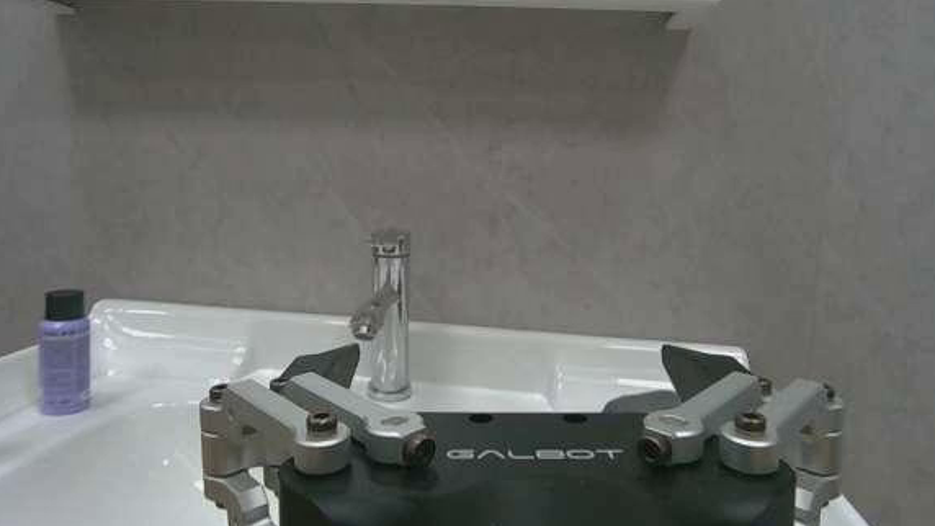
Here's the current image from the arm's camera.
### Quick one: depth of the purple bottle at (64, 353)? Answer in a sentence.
Seen from the camera, the purple bottle at (64, 353) lies at a depth of 24.9 in.

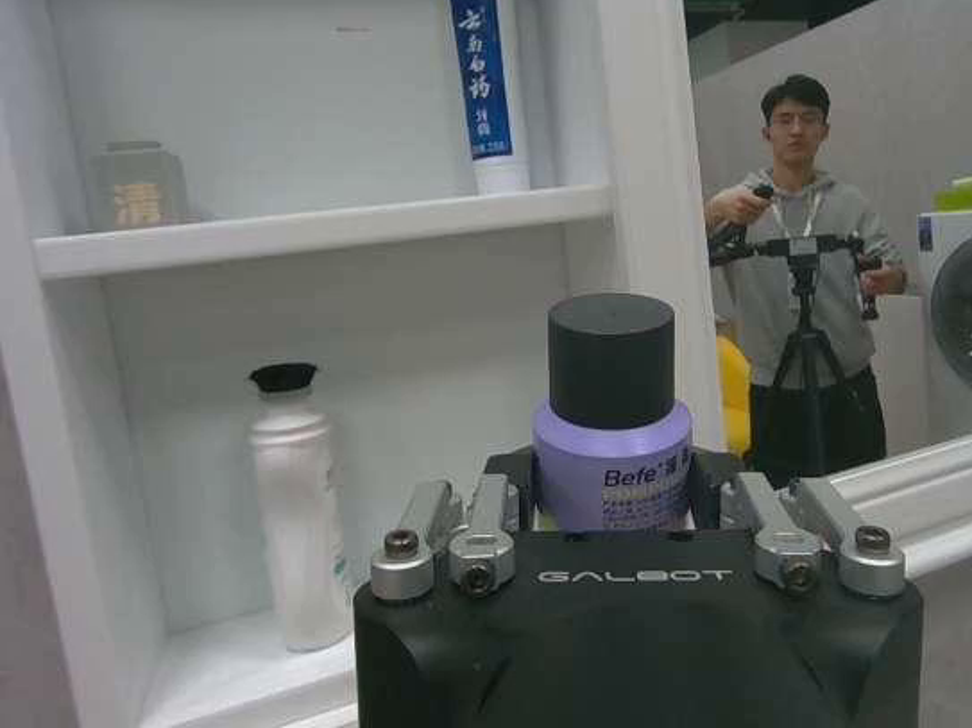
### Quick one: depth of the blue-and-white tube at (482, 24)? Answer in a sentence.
Seen from the camera, the blue-and-white tube at (482, 24) lies at a depth of 15.8 in.

